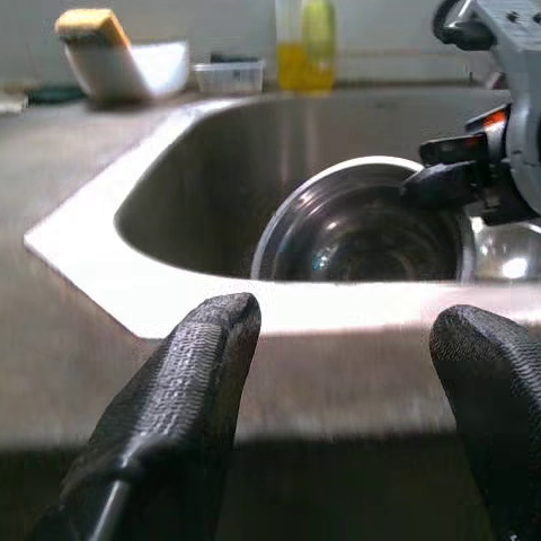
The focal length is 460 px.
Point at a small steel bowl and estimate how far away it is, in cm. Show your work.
Pixel: (343, 228)
Edge pixels: (272, 219), (468, 219)
Apparent size = 468 − 272 = 196 px
True size ≈ 12.3 cm
Distance = focal length × true size ÷ apparent size = 460 × 12.3 ÷ 196 = 28.9 cm
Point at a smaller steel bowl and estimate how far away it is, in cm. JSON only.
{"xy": [516, 253], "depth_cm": 51.9}
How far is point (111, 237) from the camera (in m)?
0.200
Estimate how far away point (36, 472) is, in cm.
10.7
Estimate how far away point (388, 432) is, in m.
0.104
